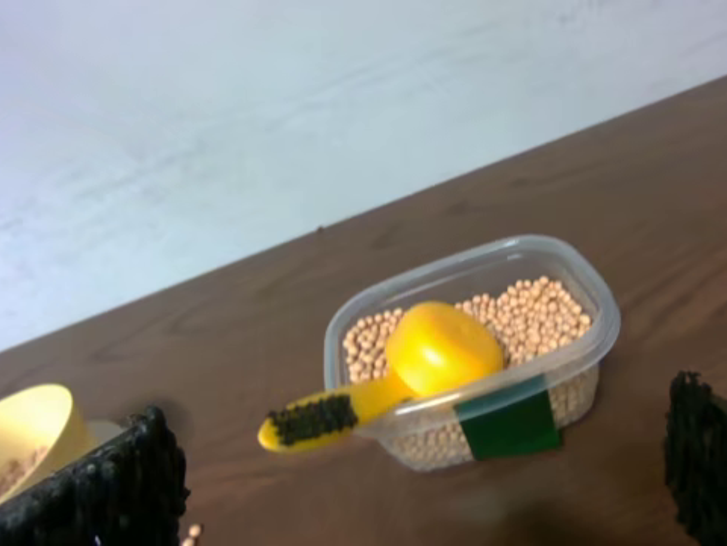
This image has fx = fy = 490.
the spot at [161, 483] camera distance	9 centimetres
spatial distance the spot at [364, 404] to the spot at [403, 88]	42 centimetres
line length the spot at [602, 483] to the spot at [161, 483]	23 centimetres
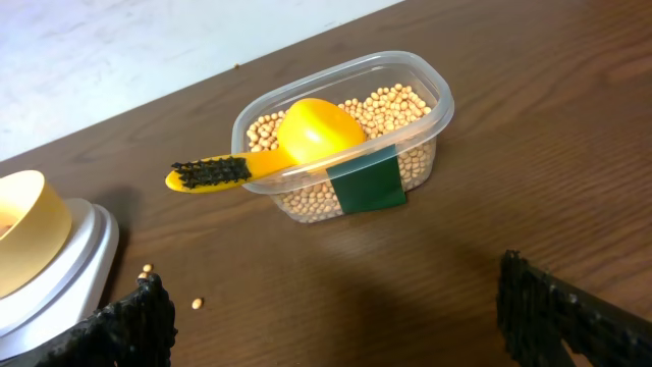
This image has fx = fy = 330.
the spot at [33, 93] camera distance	52 centimetres
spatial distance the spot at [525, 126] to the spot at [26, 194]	45 centimetres
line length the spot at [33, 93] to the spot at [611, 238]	73 centimetres
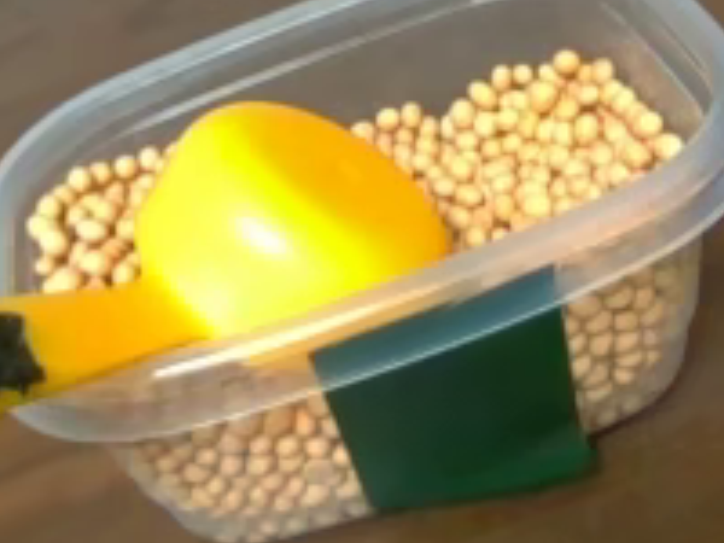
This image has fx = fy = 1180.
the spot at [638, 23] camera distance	26 centimetres
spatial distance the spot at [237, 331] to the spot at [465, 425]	5 centimetres
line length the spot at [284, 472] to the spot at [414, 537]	4 centimetres
